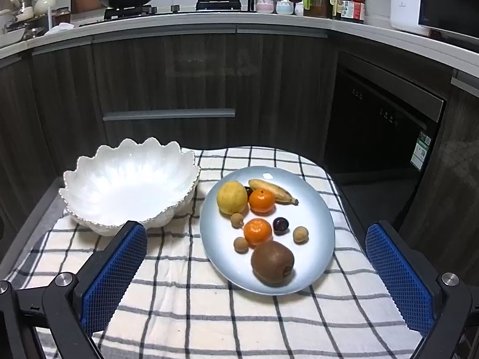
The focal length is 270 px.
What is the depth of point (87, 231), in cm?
40.2
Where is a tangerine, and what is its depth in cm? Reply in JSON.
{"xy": [258, 231], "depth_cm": 40.2}
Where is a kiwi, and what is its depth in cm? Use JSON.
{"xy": [272, 262], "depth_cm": 33.4}
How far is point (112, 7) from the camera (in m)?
1.030
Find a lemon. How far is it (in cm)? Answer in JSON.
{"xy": [232, 197], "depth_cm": 45.4}
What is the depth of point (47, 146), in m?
1.054
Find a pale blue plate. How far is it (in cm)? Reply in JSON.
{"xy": [312, 249], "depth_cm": 40.3}
